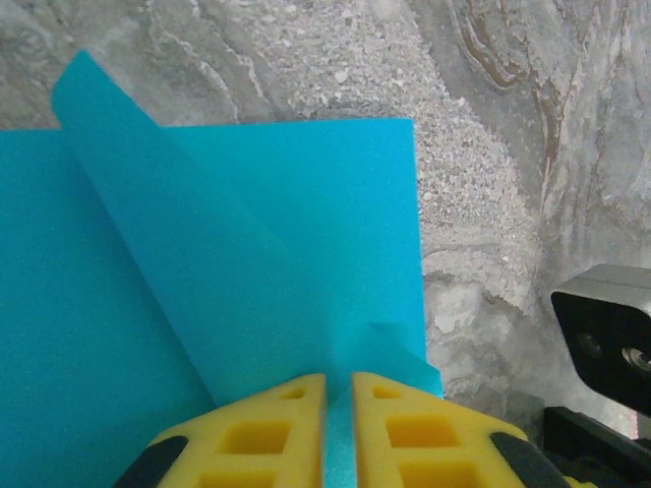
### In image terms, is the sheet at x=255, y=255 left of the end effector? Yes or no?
yes

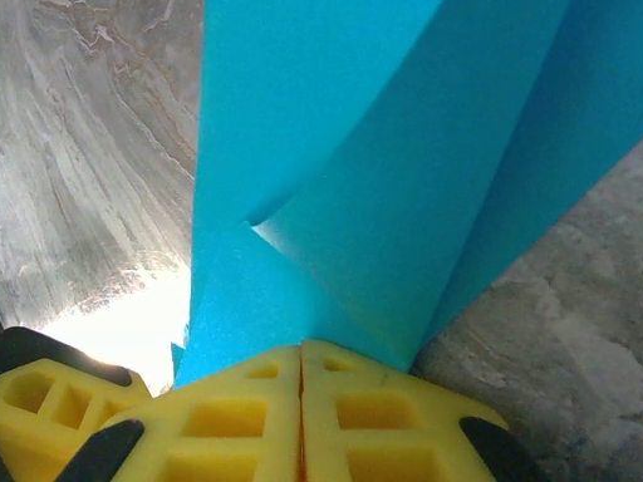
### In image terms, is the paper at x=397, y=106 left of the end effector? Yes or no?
no

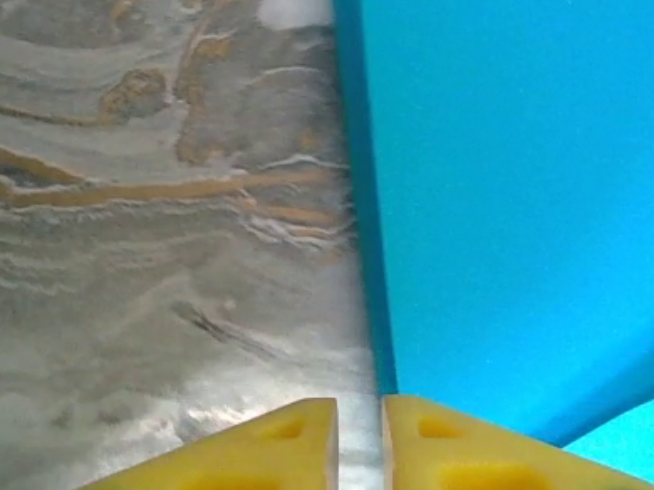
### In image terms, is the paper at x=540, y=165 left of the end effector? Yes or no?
no

